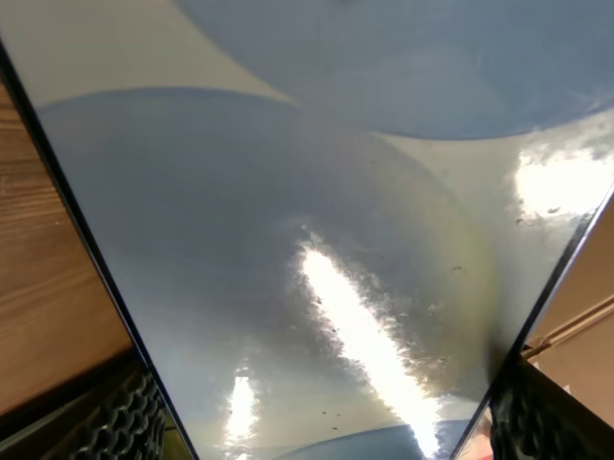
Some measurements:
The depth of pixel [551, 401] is 6.8 cm.
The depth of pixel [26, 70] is 5.0 cm.
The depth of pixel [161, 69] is 5.0 cm.
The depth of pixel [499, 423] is 8.0 cm.
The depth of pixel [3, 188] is 16.0 cm.
